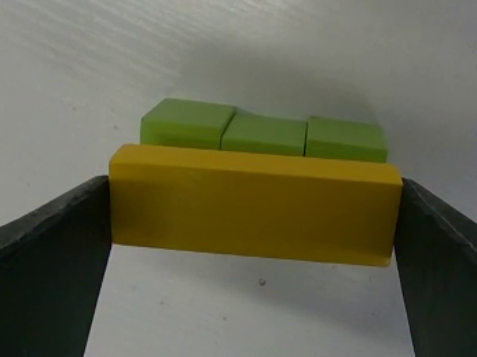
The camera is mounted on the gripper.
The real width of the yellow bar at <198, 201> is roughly 1.1 in.
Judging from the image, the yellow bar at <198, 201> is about 3.0 in long.
